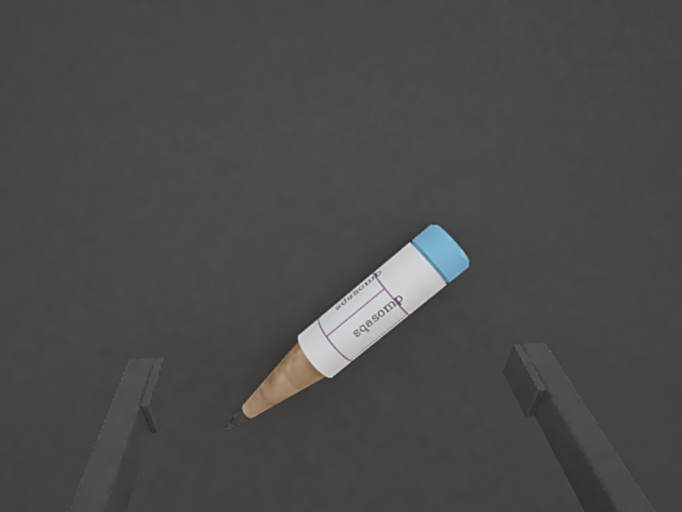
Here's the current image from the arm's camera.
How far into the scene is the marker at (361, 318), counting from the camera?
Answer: 12.0 centimeters
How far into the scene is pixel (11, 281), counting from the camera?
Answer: 11.9 centimeters
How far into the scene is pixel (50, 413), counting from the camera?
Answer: 13.2 centimeters
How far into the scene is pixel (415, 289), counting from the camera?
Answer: 11.9 centimeters
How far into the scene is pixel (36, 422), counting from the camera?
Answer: 13.2 centimeters
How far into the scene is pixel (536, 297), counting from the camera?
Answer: 14.2 centimeters
